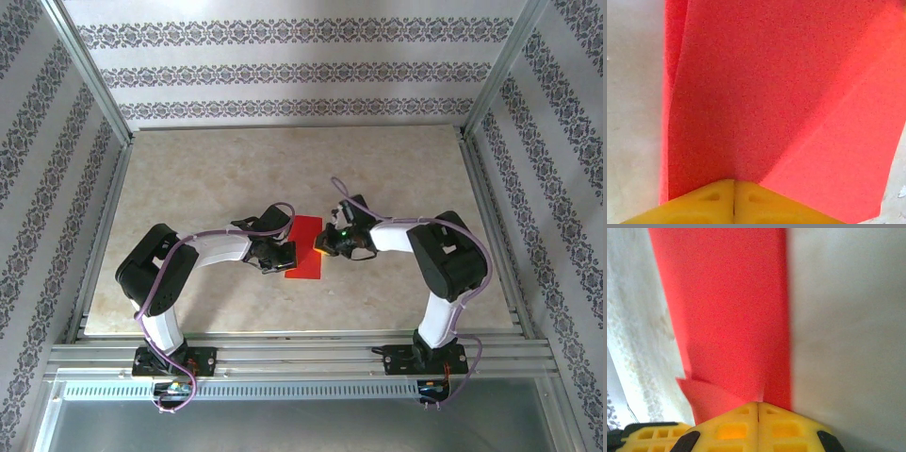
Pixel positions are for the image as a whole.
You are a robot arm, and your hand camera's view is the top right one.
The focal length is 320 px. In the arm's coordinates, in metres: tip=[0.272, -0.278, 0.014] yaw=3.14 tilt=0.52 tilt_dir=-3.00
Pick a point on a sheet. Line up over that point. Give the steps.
Sheet: at (802, 45)
Where the gripper would land: (732, 195)
Error right in the picture: about 0.020 m
Error up in the picture: about 0.043 m
Picture right, in the arm's axes = (cos(yaw), sin(yaw)) = (cos(3.14), sin(3.14)) = (-1.000, 0.002)
Picture up, in the arm's axes = (-sin(yaw), cos(yaw)) = (-0.002, -1.000)
Move = error right * picture right + error up * picture up = 0.020 * (-1.000, 0.002) + 0.043 * (-0.002, -1.000) = (-0.020, -0.043) m
New position = tip + move = (0.272, -0.278) + (-0.020, -0.043) = (0.252, -0.321) m
Distance to move = sqrt((-0.020)^2 + (-0.043)^2) = 0.047 m
Lined up before moving (within 0.02 m)? 0.047 >= 0.02, so no
